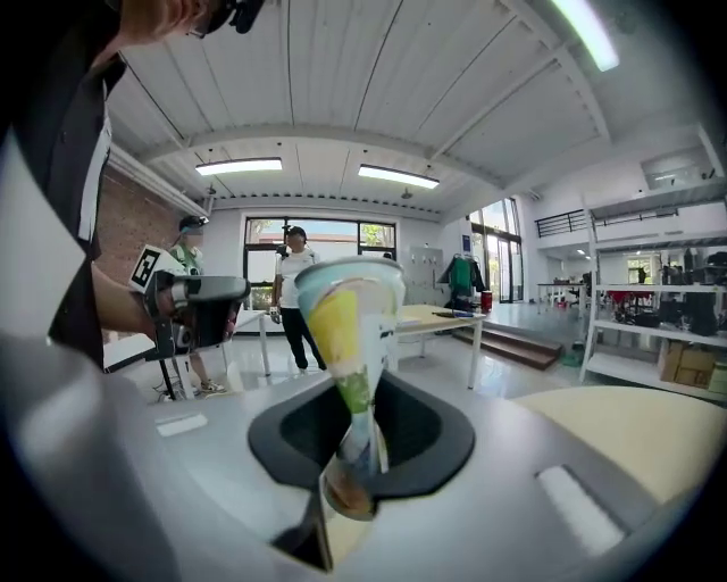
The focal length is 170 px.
Let me check the distance from the point at (282, 296) to the point at (499, 368). [m]
2.7
What's the camera depth reading for the point at (348, 227)? [m]
3.9
Measure how far the point at (348, 227) and the point at (454, 233) are from each other. [m]
2.9
distance from camera to the point at (454, 233)? [m]
4.3
